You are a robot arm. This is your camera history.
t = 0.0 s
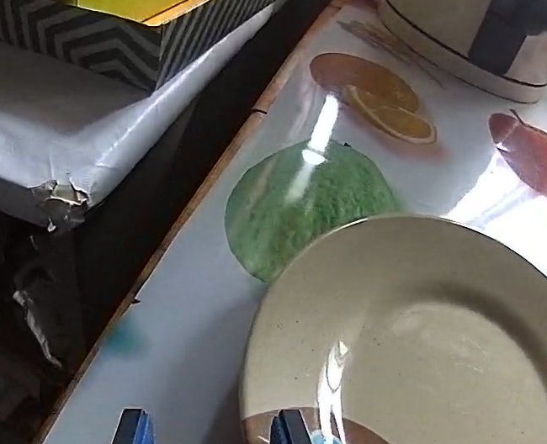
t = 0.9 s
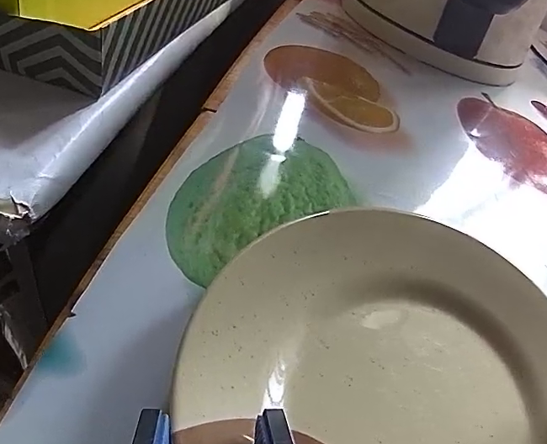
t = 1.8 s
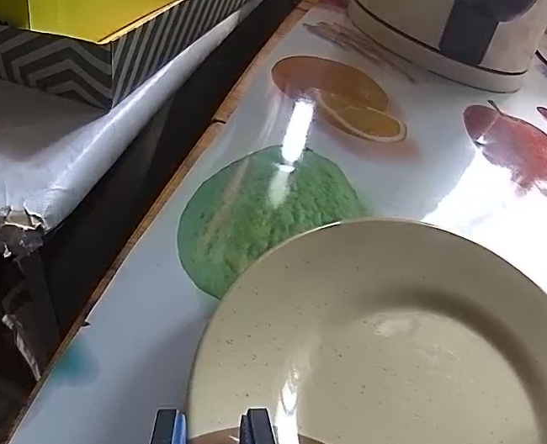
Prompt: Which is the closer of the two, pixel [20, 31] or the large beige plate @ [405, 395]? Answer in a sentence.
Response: Between pixel [20, 31] and the large beige plate @ [405, 395], the lens is nearest to the large beige plate @ [405, 395].

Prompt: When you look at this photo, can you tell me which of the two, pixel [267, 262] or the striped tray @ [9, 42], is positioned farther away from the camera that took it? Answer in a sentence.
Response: From the camera's viewpoint, the farther of pixel [267, 262] and the striped tray @ [9, 42] is the striped tray @ [9, 42].

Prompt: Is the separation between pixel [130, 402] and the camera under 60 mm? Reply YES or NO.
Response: NO.

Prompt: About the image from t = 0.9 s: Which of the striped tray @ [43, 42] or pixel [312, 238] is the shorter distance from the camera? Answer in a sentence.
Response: For the striped tray @ [43, 42] versus pixel [312, 238], closer to the camera is pixel [312, 238].

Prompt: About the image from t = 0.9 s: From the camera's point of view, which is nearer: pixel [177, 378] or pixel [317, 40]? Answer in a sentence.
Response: Out of pixel [177, 378] and pixel [317, 40], closest to the camera is pixel [177, 378].

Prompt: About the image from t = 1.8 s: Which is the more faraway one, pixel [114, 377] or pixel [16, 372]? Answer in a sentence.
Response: Between pixel [16, 372] and pixel [114, 377], the one that lies farther from the camera is pixel [16, 372].

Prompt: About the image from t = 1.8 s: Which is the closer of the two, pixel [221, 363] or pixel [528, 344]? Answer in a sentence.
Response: From the camera's viewpoint, the closer of pixel [221, 363] and pixel [528, 344] is pixel [221, 363].

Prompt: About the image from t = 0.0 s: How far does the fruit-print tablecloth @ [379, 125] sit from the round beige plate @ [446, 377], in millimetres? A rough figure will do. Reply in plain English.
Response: Straight-line distance, the round beige plate @ [446, 377] to the fruit-print tablecloth @ [379, 125]: 139 mm.

